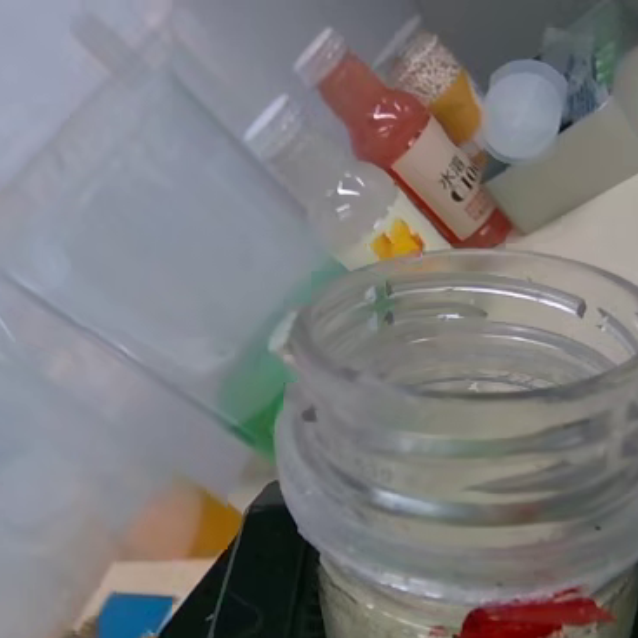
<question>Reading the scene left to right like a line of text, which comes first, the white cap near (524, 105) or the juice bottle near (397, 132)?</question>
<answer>the juice bottle</answer>
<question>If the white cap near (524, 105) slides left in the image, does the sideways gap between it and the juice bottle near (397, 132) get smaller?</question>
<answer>yes</answer>
